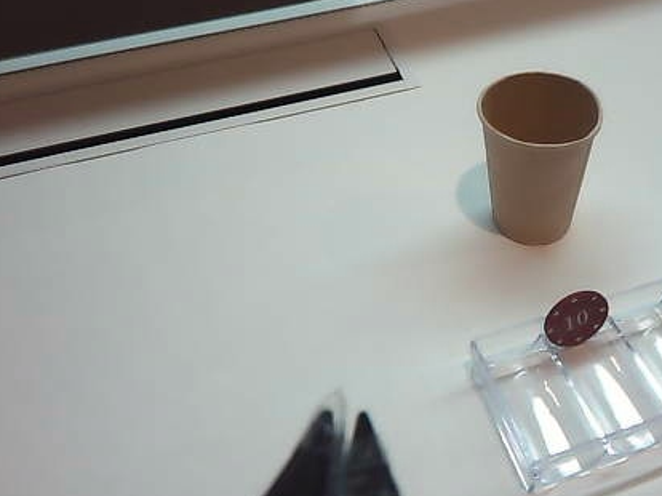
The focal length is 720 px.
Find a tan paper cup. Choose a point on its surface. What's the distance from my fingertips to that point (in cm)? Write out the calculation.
Where the fingertips would meet: at (340, 442), depth ≈ 9.5 cm
Tan paper cup: at (538, 116), depth ≈ 47.5 cm
Ahead = object depth − fingertip depth = 47.5 − 9.5 = 38.0 cm
Right of the fingertips ≈ 9.2 cm
Down from the fingertips ≈ -6.1 cm
Straight-line distance = √(ahead² + right² + down²) = √(38.0² + 9.2² + (-6.1)²) = 39.6 cm
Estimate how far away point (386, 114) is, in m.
0.585
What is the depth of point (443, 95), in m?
0.601
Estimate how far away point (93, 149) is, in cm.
56.9
